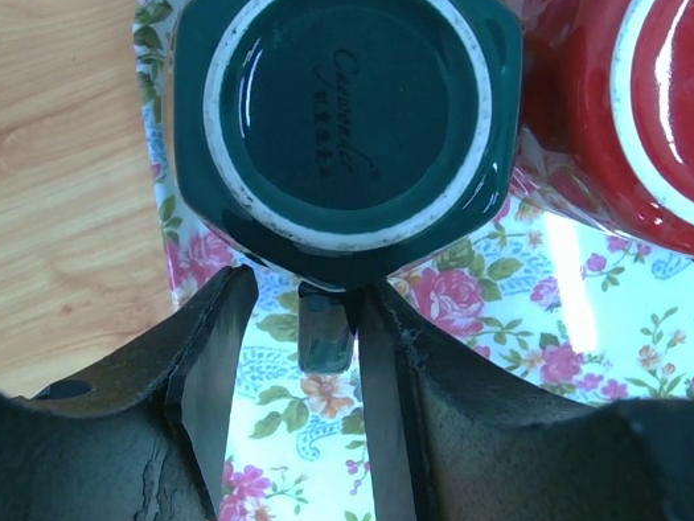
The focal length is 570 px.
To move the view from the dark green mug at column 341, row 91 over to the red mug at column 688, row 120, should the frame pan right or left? right
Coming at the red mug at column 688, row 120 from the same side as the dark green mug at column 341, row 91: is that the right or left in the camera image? left
